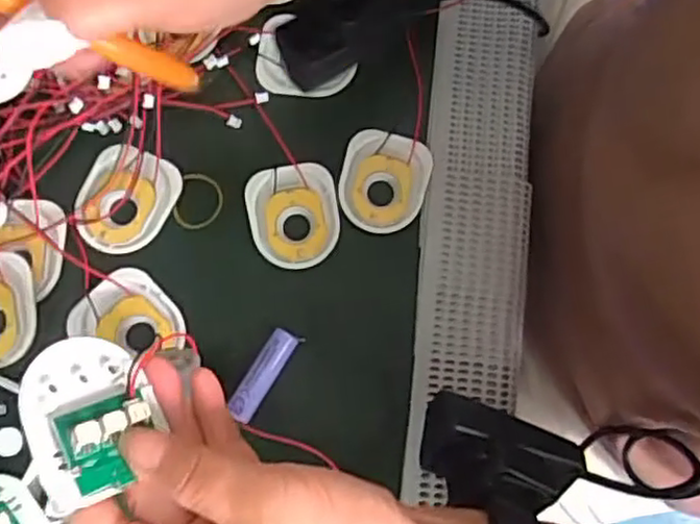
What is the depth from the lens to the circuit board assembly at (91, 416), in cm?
25.3
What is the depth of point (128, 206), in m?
0.38
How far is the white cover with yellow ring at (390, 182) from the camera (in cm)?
39.4
